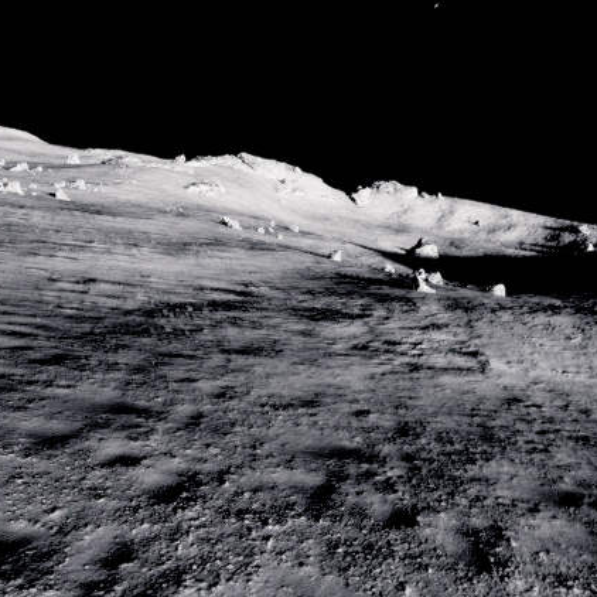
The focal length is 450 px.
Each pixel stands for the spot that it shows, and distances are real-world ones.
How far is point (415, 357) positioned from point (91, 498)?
15.1 meters

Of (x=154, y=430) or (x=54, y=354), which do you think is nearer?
(x=154, y=430)

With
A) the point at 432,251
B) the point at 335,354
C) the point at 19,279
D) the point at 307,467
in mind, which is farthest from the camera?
the point at 432,251

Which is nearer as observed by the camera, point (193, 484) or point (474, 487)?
point (193, 484)

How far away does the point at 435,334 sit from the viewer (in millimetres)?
22272

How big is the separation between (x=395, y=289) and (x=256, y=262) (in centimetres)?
1172

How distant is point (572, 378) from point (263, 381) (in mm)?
14210

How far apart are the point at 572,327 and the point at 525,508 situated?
22035 mm

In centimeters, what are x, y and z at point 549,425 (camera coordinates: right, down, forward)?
(674, 349, 1286)

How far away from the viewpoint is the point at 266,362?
13.2 meters

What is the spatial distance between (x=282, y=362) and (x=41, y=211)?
1534 inches

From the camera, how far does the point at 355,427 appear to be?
9.70 m

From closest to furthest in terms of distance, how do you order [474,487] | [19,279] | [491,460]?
[474,487] < [491,460] < [19,279]

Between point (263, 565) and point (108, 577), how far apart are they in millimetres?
1671

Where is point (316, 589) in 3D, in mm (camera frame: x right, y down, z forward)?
(179, 3121, 4703)

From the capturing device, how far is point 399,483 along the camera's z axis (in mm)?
7608

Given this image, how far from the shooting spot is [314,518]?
602cm

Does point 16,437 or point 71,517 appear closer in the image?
point 71,517

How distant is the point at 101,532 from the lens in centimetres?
476

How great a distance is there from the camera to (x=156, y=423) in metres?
7.82

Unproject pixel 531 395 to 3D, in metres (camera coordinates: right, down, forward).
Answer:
(7.72, 3.32, 15.90)

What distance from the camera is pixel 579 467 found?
10066 mm

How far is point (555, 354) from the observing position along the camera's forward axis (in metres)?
21.9
